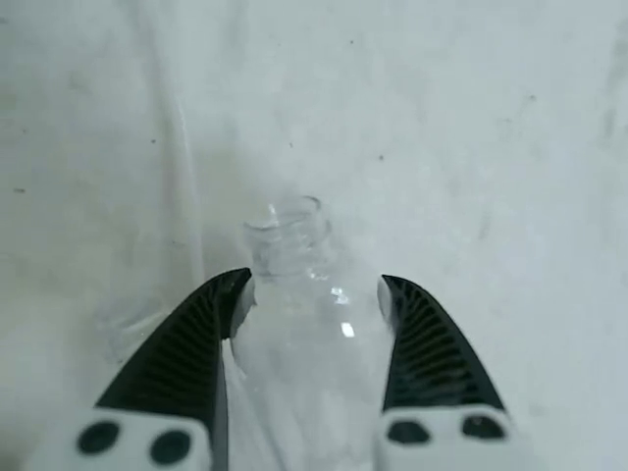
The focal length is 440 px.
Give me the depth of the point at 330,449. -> 167 millimetres
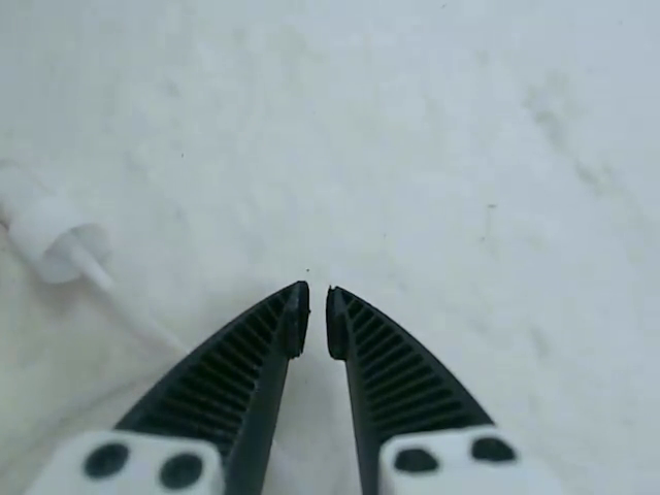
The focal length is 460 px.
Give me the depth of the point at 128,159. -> 183 millimetres
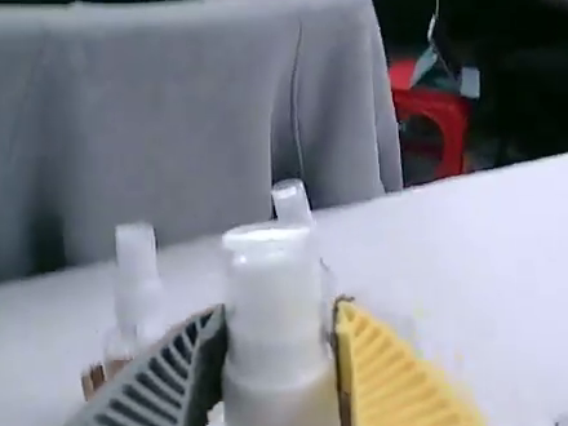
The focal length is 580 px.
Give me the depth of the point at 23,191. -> 497 millimetres
